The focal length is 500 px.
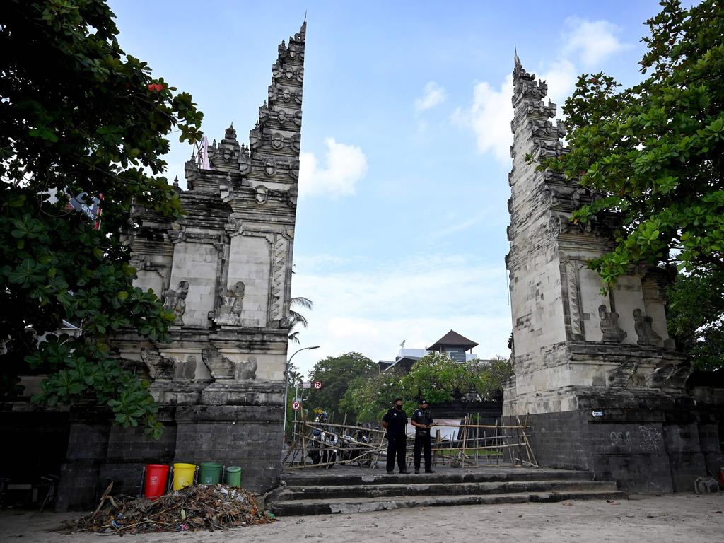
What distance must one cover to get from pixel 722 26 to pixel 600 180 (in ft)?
13.9

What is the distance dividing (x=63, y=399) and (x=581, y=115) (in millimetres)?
15201

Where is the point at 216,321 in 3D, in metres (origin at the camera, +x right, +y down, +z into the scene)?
(-3.63, 1.25, 12.41)

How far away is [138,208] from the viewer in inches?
528

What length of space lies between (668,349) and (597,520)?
7.48 metres

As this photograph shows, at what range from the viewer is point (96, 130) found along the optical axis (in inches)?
317

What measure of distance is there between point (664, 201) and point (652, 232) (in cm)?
231

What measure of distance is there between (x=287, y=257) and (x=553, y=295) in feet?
25.8

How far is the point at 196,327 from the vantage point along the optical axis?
12.5 m

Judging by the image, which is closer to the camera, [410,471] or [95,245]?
[95,245]

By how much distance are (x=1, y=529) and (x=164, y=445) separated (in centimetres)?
321

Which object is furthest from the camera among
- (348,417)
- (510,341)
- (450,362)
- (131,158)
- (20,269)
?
(348,417)

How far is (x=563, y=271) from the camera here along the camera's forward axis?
1450 centimetres

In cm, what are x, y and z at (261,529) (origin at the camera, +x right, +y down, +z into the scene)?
(-177, 457, 880)

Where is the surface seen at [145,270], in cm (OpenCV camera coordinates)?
(-571, -3, 1308)

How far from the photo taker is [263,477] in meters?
11.2

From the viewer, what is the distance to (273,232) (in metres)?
13.5

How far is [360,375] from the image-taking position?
204 feet

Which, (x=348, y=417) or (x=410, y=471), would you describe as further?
(x=348, y=417)

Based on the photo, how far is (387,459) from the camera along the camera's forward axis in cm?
1268

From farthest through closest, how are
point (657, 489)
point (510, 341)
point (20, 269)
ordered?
point (510, 341) > point (657, 489) > point (20, 269)

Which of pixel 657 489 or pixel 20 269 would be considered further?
pixel 657 489

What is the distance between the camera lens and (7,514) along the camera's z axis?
10391mm
